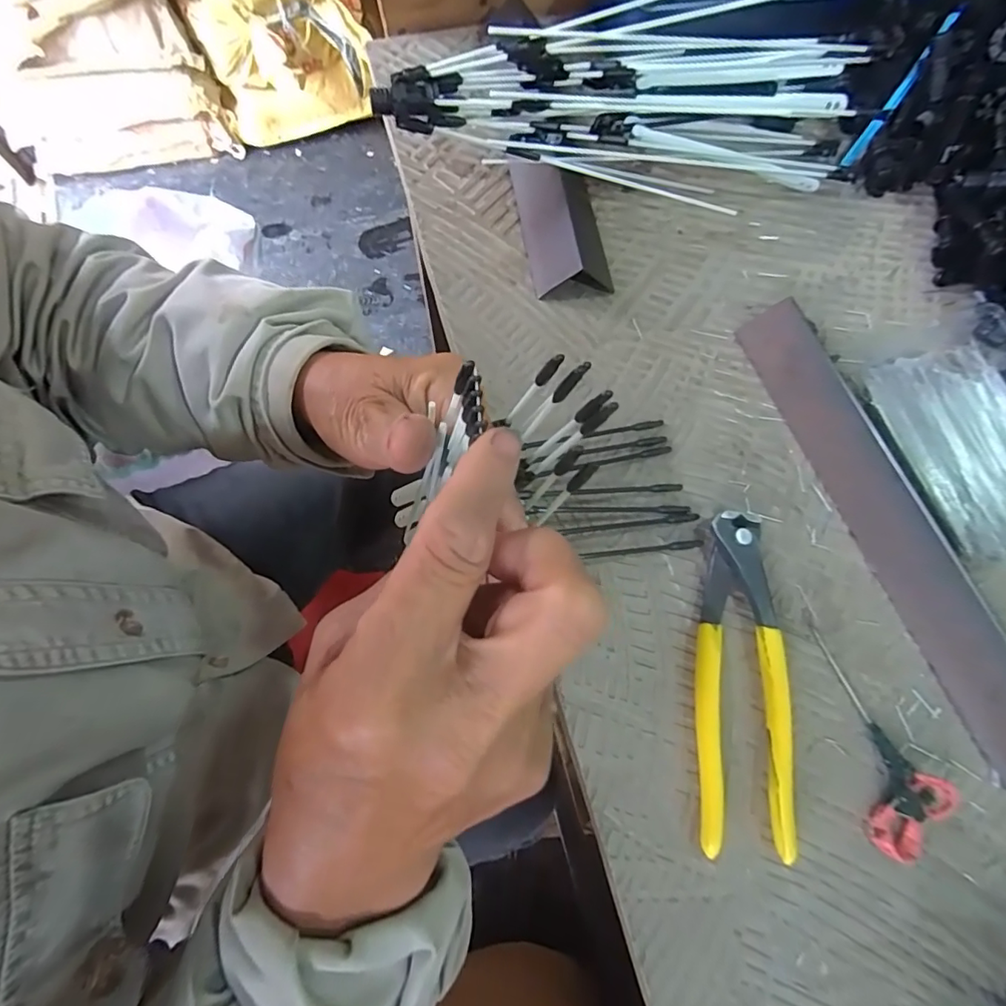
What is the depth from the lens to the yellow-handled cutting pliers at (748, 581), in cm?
27.1
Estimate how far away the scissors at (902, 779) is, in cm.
27.1
